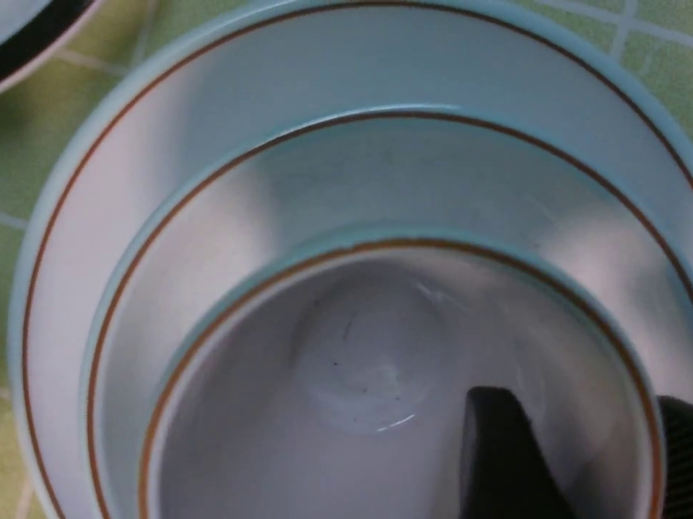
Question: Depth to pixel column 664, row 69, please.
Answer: Roughly 6.3 inches.

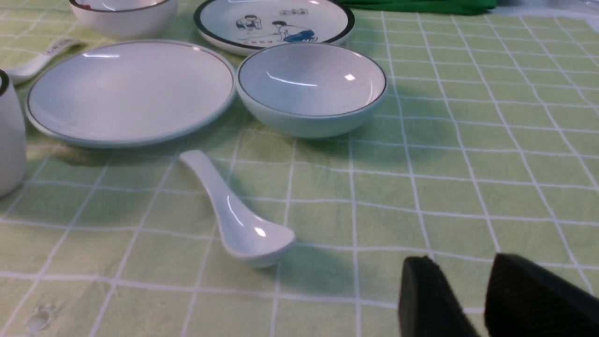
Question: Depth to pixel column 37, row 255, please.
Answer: Roughly 10.7 inches.

